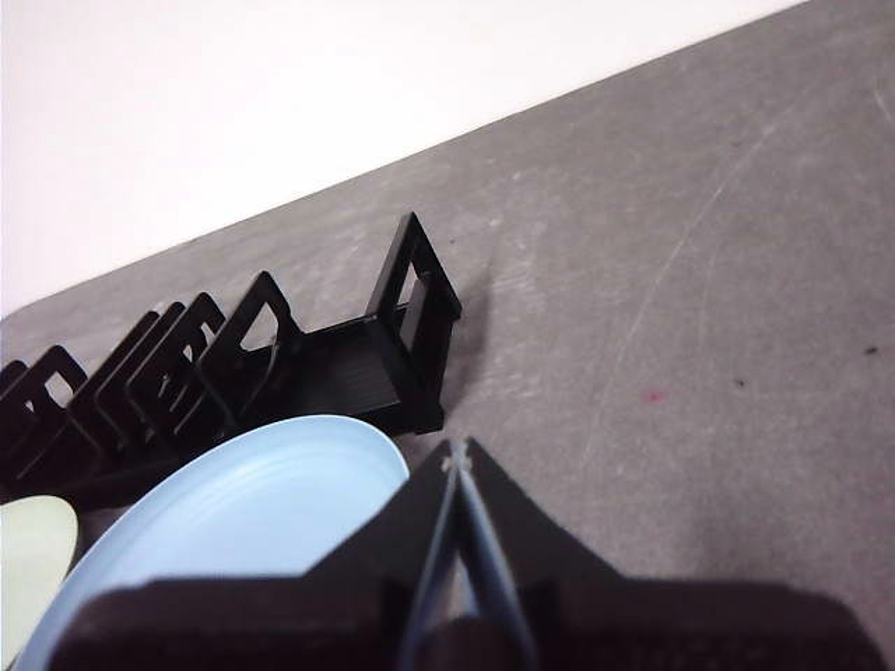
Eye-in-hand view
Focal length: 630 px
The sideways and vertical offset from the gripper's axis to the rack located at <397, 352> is 3.0 cm to the left and 5.1 cm down.
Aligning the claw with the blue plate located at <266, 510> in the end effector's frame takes 9.7 cm to the left and 12.8 cm down.
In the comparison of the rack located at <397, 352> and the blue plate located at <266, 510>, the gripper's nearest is the rack.
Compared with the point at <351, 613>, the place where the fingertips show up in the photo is higher.
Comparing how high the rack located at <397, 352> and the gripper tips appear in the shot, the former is higher.
